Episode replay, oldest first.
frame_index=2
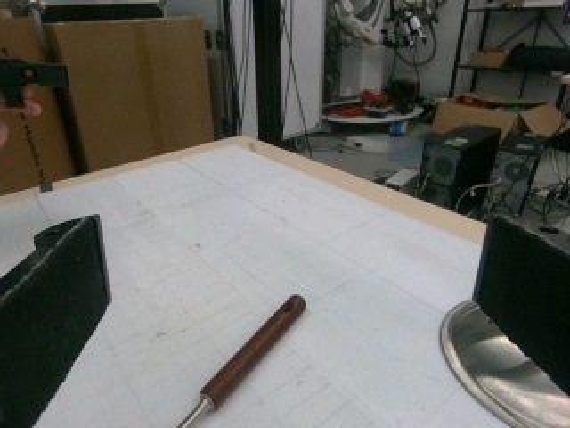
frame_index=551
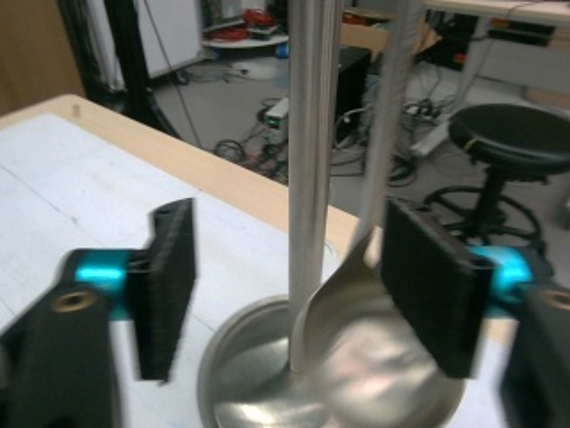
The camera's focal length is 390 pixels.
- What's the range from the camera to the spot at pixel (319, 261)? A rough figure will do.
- 8 inches.
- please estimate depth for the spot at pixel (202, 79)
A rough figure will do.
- 102 inches.
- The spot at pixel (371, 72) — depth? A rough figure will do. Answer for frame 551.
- 68 inches.
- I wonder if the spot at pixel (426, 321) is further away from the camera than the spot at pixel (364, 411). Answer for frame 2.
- Yep.
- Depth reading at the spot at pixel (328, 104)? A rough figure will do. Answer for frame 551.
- 6 inches.
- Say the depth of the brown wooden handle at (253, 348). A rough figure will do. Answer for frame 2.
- 12 inches.
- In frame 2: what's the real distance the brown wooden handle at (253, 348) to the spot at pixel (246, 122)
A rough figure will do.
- 78 inches.
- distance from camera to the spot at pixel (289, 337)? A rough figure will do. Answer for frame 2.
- 13 inches.
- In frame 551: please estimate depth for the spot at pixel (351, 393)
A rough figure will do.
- 10 inches.
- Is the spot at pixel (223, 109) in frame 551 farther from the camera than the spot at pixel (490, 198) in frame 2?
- Yep.
